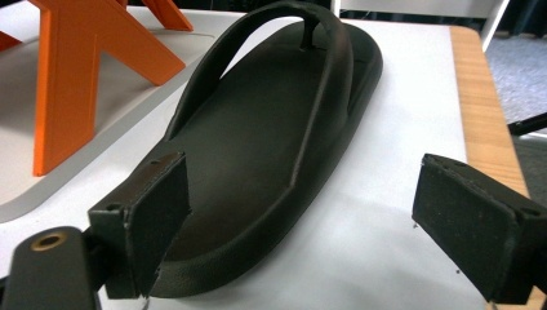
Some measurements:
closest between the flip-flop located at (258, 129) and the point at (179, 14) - The flip-flop located at (258, 129)
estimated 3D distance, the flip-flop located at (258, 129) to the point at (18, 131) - 0.18m
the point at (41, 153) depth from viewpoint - 0.16m
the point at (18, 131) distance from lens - 0.20m
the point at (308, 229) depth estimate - 0.14m
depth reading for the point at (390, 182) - 0.16m
